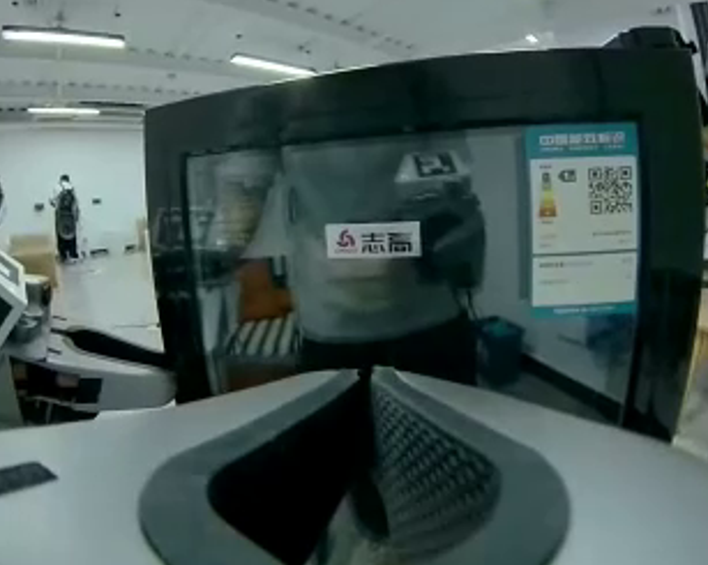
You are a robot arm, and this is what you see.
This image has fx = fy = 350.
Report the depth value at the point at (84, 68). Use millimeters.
Roughly 3269mm from the viewpoint.
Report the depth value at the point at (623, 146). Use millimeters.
Roughly 155mm from the viewpoint.
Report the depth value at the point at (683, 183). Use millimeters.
Roughly 150mm from the viewpoint.
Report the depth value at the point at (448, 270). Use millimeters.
Roughly 205mm from the viewpoint.
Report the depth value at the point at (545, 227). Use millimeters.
Roughly 183mm from the viewpoint.
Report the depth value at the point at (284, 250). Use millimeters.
Roughly 231mm from the viewpoint.
